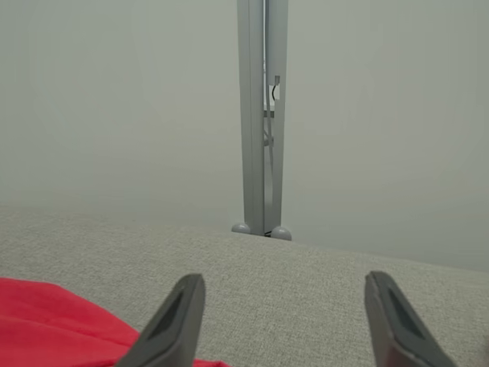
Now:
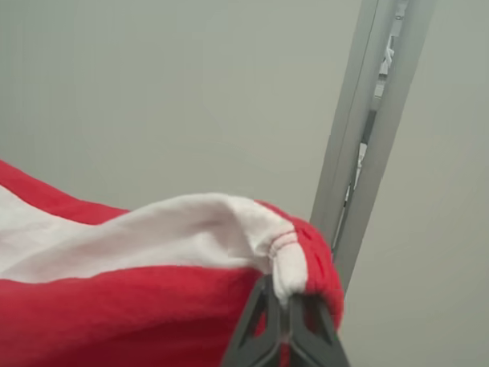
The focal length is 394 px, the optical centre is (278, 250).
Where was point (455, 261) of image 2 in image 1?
out of view
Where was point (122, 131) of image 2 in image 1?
out of view
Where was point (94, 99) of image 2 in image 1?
out of view
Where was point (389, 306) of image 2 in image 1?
[306, 50]
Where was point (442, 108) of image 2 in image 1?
out of view
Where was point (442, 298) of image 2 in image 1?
[343, 22]
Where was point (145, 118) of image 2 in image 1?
out of view
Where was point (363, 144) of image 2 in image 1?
out of view
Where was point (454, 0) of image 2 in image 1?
out of view
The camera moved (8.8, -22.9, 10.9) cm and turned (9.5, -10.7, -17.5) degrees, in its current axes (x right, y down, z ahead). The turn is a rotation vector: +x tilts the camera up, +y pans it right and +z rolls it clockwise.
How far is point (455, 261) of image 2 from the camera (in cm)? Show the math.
In image 1: out of view, so can't triangulate
Depth: about 44.1 cm
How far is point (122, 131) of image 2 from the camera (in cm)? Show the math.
In image 1: out of view, so can't triangulate
Depth: about 69.2 cm
